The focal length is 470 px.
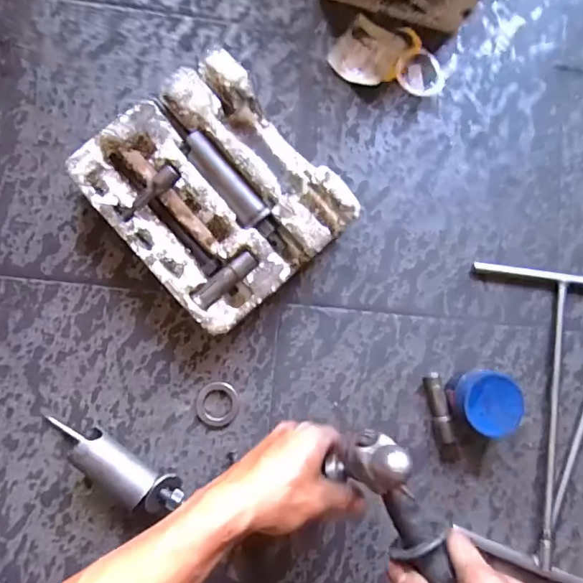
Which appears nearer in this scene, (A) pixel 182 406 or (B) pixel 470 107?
(A) pixel 182 406

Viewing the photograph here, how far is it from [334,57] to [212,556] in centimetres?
48.7

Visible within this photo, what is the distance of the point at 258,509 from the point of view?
35.3 cm

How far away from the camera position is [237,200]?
449mm

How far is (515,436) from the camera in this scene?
505 mm

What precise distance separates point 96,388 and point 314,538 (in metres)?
0.26

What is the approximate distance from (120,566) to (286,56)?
1.620 ft

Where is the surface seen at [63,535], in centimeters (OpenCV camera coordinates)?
(-21.7, 23.1, 44.8)

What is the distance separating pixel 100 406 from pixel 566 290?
50.0cm

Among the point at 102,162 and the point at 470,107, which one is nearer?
the point at 102,162

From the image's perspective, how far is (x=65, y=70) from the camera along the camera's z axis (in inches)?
18.93

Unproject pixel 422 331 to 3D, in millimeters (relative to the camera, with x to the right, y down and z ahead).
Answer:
(139, 42, 502)

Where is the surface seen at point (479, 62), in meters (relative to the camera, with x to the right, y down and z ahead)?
(0.213, -0.261, 0.534)

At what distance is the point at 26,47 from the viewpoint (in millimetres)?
480

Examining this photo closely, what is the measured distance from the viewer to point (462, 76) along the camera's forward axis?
1.734ft

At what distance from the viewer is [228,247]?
0.44m

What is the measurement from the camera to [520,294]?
20.40 inches

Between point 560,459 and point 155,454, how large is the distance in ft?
1.37

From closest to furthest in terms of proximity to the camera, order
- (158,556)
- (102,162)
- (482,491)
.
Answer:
(158,556)
(102,162)
(482,491)

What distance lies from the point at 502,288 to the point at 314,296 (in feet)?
0.68

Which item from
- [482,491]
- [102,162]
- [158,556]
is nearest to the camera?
[158,556]

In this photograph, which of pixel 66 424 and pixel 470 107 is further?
pixel 470 107

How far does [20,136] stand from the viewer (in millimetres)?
474
